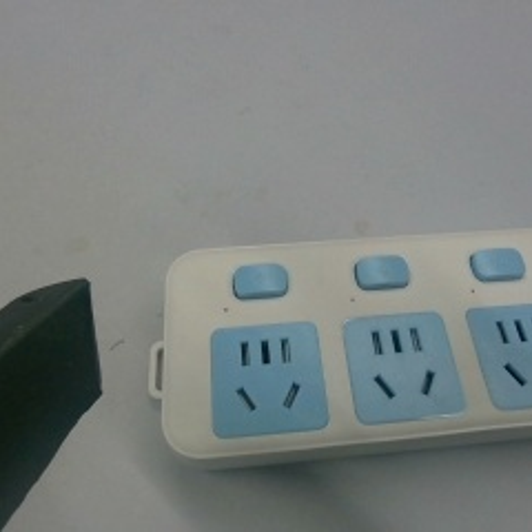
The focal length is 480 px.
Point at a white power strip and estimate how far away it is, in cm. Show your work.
Position in the image: (355, 346)
Endpoints: (387, 240), (400, 448)
Apparent size = √((400 - 387)² + (448 - 240)²) = 208 px
True size ≈ 7.1 cm
Depth = focal length · true size / apparent size = 480 · 7.1 / 208 = 16.4 cm
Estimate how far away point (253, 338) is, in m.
0.15
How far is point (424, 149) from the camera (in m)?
0.24
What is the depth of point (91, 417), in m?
0.17
